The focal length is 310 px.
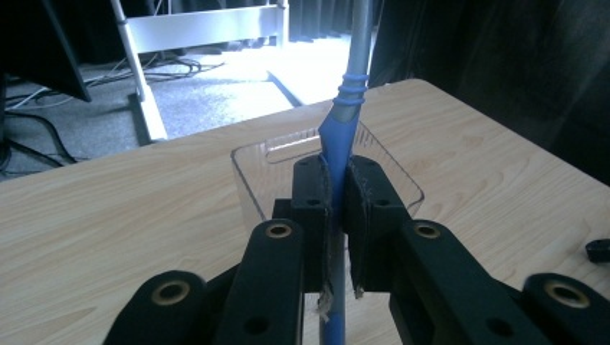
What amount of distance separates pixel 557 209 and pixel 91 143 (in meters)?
1.585

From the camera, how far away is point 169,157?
1.261 feet

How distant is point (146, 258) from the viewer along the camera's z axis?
0.281 metres

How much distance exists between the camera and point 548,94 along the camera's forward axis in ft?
3.601

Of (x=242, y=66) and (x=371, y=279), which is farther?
(x=242, y=66)

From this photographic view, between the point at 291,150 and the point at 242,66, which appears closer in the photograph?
the point at 291,150

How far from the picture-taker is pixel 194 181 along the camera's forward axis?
35.5cm

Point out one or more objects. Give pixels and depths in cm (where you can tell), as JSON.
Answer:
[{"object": "blue toothbrush", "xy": [338, 137], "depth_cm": 9.4}, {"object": "clear box", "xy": [248, 176]}]

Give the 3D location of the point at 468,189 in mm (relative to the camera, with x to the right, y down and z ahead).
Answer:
(198, 20, 377)

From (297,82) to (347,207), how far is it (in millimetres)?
1814

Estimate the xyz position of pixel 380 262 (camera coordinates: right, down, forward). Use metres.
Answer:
(0.019, 0.023, 0.080)

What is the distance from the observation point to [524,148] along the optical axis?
0.449 metres

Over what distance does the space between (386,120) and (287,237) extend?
1.438 feet

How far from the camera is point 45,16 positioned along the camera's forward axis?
1196 mm

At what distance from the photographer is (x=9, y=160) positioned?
1.242 m

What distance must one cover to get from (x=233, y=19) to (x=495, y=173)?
58.71 inches

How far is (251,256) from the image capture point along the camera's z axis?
64 millimetres

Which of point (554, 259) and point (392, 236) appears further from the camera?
point (554, 259)
